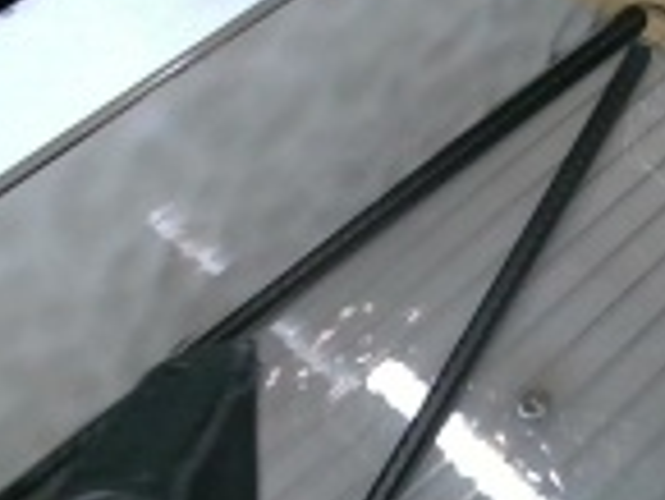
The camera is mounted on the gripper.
Distance from the surface at (662, 71) to the surface at (612, 291)?
Options: 12.3 centimeters | 5.0 centimeters | 7.8 centimeters | 3.2 centimeters
7.8 centimeters
Distance from the surface at (382, 314) to the surface at (80, 327)?
Options: 3.8 centimeters | 7.2 centimeters
7.2 centimeters
Distance from the surface at (327, 185) to the surface at (249, 337)?
Options: 2.3 centimeters | 4.3 centimeters
4.3 centimeters
what is distance of the surface at (327, 185) to the camera
Options: 41.0 centimeters | 16.0 centimeters | 25.6 centimeters
25.6 centimeters
I want to know how far the surface at (612, 291) is from the camera.
Options: 15.3 centimeters | 24.1 centimeters
24.1 centimeters
From the camera, how far is the surface at (662, 71)?
Options: 17.7 centimeters | 28.3 centimeters
28.3 centimeters
